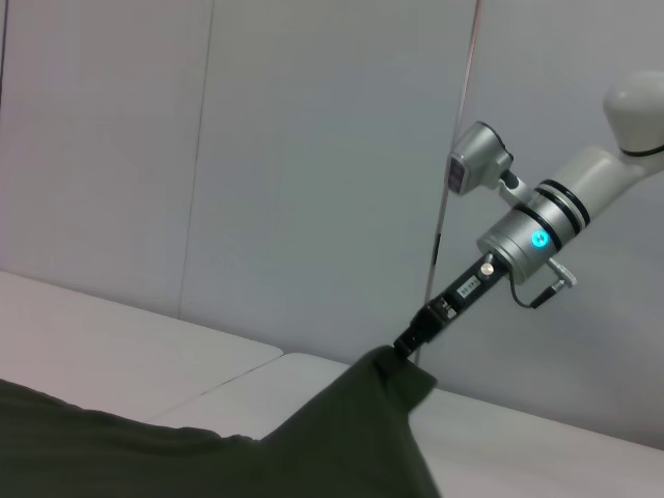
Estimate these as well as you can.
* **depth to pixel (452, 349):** 75.6cm
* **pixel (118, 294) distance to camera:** 94.5cm
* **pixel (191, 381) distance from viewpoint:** 67.8cm
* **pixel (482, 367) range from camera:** 74.5cm
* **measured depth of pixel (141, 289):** 92.9cm
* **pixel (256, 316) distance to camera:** 85.8cm
